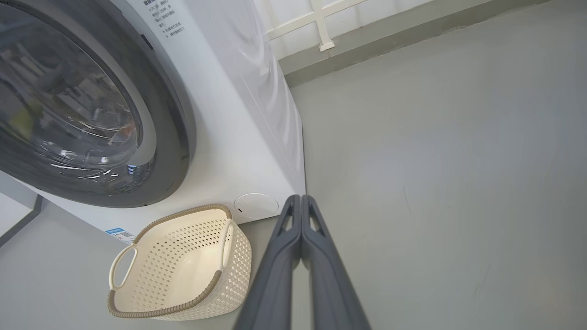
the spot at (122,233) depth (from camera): 62 cm
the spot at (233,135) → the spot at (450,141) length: 49 cm
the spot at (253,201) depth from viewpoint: 51 cm
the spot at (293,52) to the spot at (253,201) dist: 85 cm
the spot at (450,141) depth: 52 cm
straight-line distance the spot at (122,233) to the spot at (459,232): 81 cm
